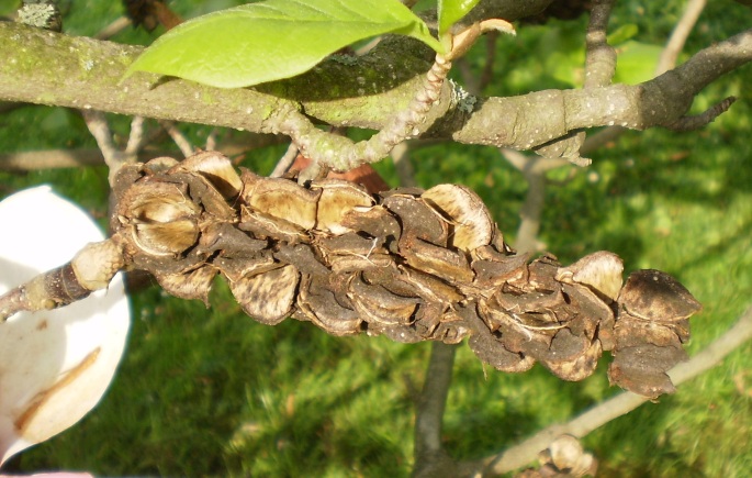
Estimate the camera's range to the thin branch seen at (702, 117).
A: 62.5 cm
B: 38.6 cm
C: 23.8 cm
C
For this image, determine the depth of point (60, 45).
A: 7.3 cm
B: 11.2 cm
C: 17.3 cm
C
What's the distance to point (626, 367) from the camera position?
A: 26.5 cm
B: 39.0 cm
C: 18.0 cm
C
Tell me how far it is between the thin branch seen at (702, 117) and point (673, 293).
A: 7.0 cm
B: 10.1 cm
A
